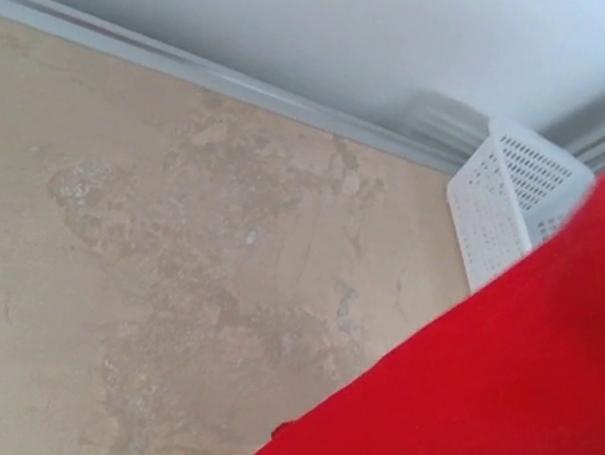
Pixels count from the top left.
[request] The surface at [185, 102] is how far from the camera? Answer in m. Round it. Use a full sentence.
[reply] As far as I can tell, the surface at [185, 102] is 0.53 m from the camera.
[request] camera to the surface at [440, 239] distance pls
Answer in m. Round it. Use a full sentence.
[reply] From the lens, the surface at [440, 239] is about 0.70 m away.
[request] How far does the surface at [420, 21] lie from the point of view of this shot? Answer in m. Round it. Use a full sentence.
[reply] From where the picture was taken, the surface at [420, 21] is about 0.67 m away.
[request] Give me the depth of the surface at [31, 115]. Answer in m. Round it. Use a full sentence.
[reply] Looking through the camera, the surface at [31, 115] is about 0.42 m away.
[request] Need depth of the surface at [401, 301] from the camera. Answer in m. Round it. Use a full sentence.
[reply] The distance between the lens and the surface at [401, 301] is 0.60 m.
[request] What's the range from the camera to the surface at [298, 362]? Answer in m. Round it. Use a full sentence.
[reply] Relative to the camera, the surface at [298, 362] sits at a depth of 0.48 m.
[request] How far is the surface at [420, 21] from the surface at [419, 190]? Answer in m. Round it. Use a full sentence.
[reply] The real-world distance between the surface at [420, 21] and the surface at [419, 190] is approximately 0.20 m.
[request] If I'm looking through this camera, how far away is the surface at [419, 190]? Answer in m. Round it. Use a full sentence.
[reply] Looking through the camera, the surface at [419, 190] is about 0.72 m away.
